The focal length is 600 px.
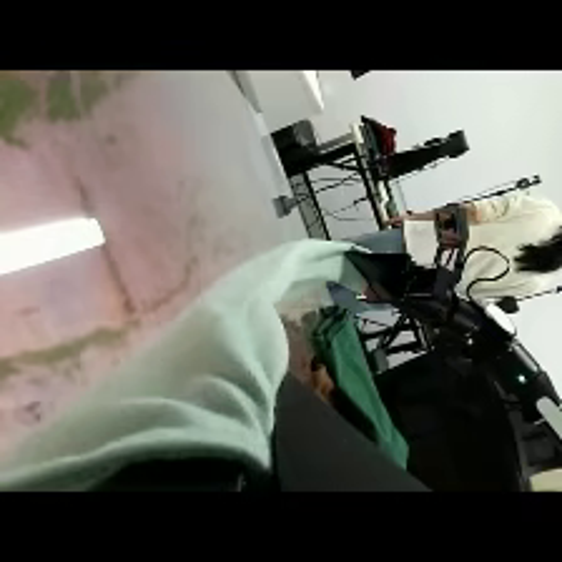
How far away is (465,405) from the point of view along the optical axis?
1.751 meters

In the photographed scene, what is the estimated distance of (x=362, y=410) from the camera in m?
1.008

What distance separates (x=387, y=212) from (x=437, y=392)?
119.4cm

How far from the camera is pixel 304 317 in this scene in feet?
3.372

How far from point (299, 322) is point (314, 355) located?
6.1cm

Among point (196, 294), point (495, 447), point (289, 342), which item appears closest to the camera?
point (196, 294)

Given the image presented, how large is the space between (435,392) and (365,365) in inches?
30.92

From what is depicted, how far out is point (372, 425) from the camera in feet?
3.313

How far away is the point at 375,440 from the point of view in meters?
1.020

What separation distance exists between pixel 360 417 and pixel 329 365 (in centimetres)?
10.9

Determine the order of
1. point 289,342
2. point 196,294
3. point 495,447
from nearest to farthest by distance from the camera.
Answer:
point 196,294
point 289,342
point 495,447

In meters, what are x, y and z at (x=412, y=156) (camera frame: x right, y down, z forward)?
(0.575, -0.511, 2.296)

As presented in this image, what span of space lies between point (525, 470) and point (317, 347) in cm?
103.3

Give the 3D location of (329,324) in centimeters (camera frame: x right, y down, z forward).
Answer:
(12.0, 6.1, 106.7)

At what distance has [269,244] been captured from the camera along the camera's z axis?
0.952 metres

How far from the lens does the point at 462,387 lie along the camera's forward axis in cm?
175.8

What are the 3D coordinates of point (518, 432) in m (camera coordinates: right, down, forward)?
(0.717, 0.399, 1.684)

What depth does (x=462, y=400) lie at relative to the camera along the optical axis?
1.755 meters

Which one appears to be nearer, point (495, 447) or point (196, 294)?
point (196, 294)

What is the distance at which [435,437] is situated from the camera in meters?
1.800

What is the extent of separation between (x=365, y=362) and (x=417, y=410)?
798 millimetres

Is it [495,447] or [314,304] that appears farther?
[495,447]
